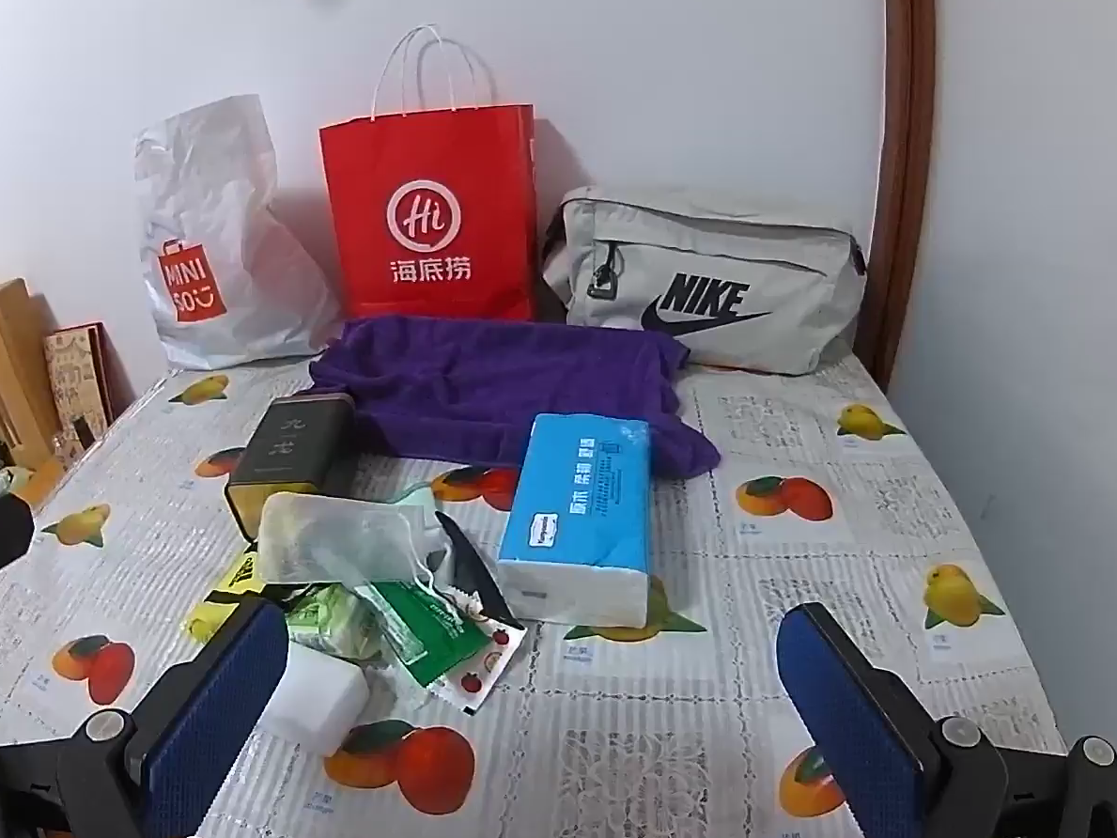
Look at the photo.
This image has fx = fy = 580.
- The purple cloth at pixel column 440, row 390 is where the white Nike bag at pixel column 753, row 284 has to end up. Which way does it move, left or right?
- left
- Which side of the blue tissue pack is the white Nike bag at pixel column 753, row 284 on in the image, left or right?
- right
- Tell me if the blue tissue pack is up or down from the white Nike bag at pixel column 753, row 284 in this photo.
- down
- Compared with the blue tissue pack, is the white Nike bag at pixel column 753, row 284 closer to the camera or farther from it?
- farther
